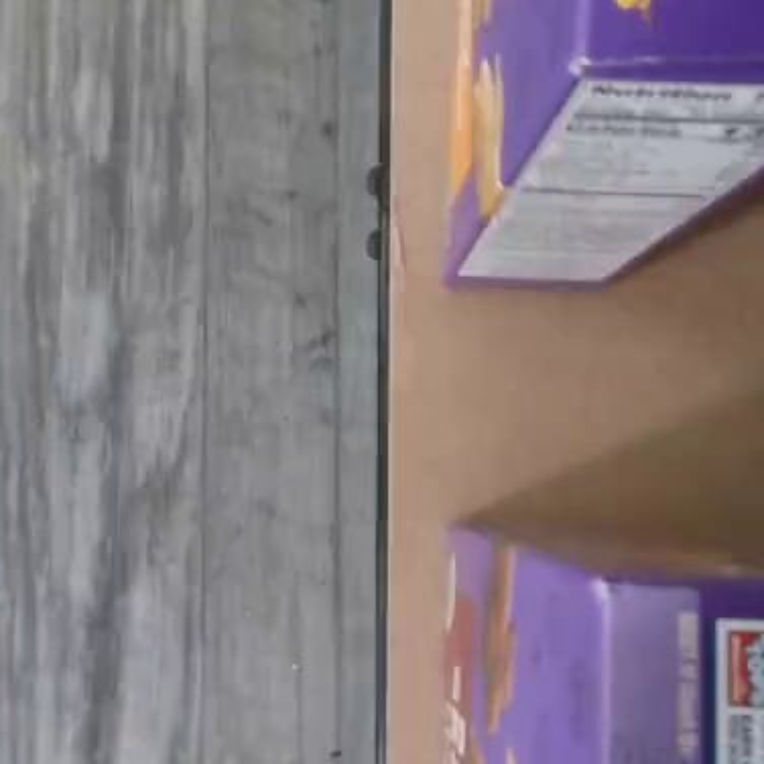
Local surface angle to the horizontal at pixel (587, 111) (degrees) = 90
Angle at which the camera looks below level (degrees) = 86
